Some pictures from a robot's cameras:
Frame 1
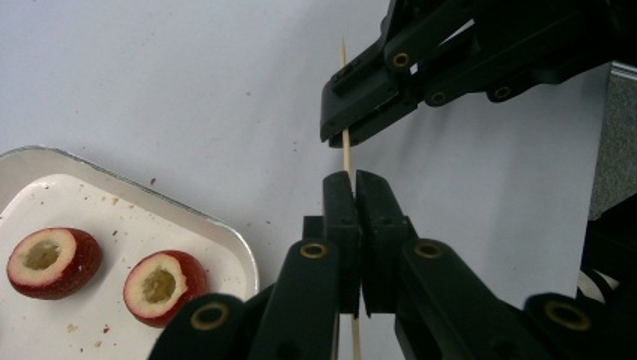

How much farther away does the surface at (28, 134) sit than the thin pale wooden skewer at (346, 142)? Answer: Approx. 43 mm
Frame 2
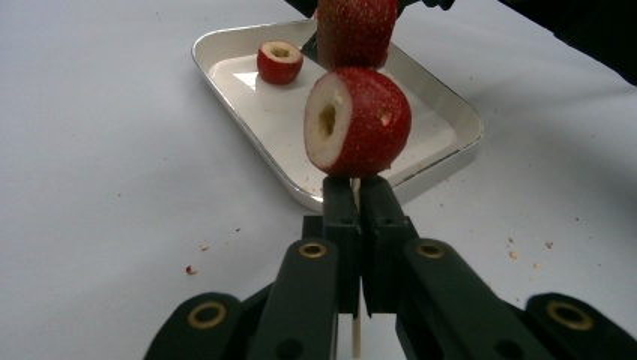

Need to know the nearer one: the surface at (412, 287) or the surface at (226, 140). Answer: The surface at (412, 287)
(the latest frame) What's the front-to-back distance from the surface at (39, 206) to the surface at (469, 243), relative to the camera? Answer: Approx. 39 mm
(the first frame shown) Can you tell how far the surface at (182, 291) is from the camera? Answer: Approx. 129 mm
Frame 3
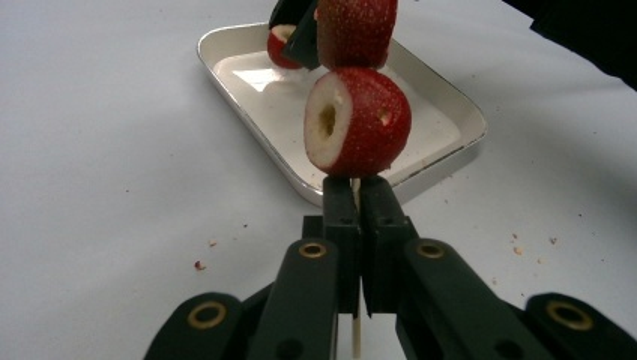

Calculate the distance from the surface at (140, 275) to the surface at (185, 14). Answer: Approx. 206 mm
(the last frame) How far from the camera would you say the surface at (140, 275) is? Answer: Approx. 123 mm
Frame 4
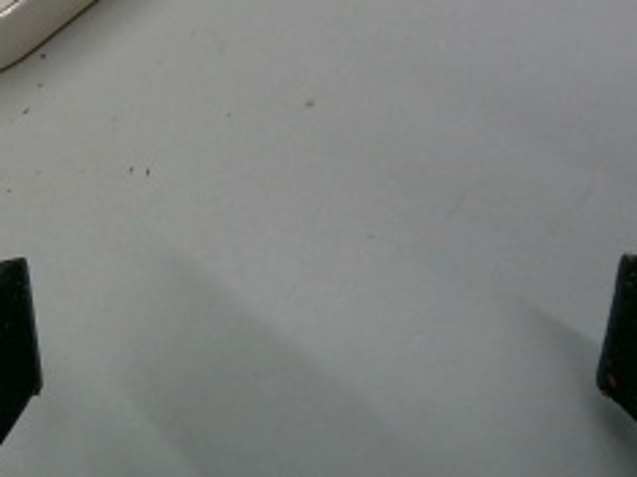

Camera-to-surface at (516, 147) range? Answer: Approx. 132 mm
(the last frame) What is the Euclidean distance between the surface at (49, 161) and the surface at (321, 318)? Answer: Approx. 82 mm
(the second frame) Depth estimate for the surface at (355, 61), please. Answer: Approx. 87 mm
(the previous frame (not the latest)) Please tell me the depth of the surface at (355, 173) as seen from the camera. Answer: Approx. 92 mm
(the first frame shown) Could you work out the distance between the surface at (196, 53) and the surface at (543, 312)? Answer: Approx. 210 mm
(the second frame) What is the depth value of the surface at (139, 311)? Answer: Approx. 116 mm
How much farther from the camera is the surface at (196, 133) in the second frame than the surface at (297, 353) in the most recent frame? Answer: 63 mm
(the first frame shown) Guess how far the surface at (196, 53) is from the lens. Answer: Approx. 200 mm
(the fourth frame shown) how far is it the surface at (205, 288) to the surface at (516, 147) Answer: Approx. 74 mm
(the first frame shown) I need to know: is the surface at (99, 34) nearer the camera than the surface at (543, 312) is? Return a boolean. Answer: False
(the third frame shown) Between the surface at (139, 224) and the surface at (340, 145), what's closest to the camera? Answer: The surface at (340, 145)
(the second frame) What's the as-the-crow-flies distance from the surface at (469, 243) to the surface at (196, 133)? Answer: Approx. 157 mm
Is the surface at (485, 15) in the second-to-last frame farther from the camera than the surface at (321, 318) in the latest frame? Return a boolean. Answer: True
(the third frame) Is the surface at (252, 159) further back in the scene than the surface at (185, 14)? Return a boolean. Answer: False
